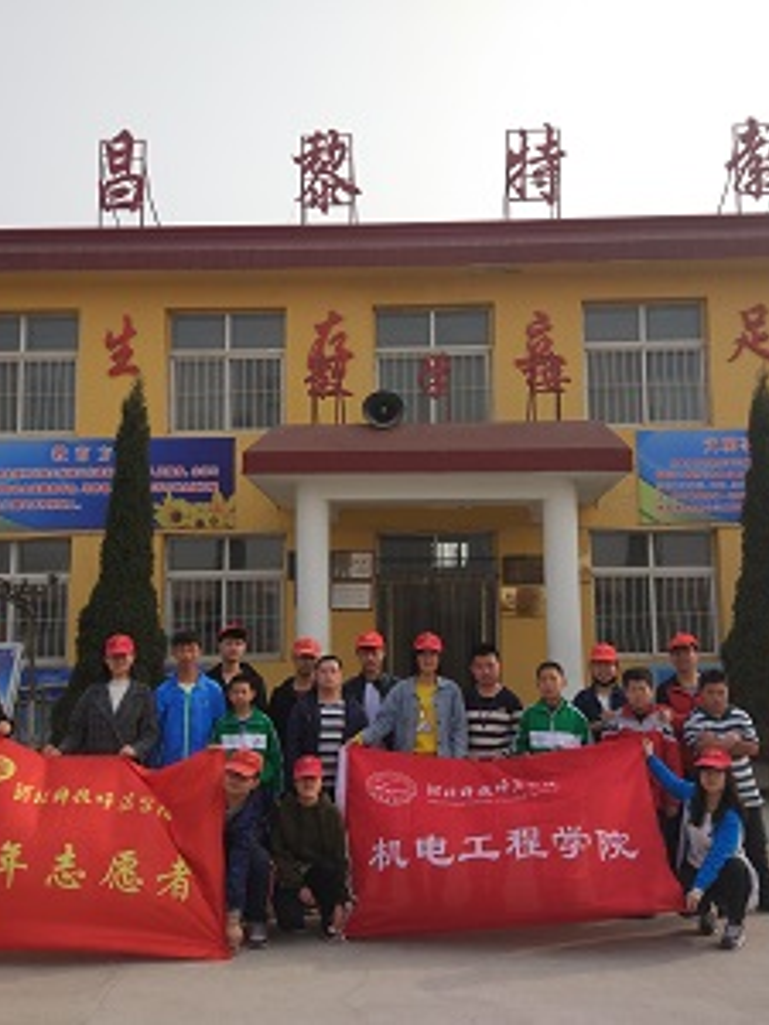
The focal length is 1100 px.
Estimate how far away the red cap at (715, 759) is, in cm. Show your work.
Edge pixels: (694, 762), (731, 766)
True size ≈ 20.9 cm
Size in the image = √((731 − 694)² + (766 − 762)²) = 37 px
Distance from the camera = focal length × true size ÷ size in the image = 1100 × 20.9 ÷ 37 = 621.4 cm
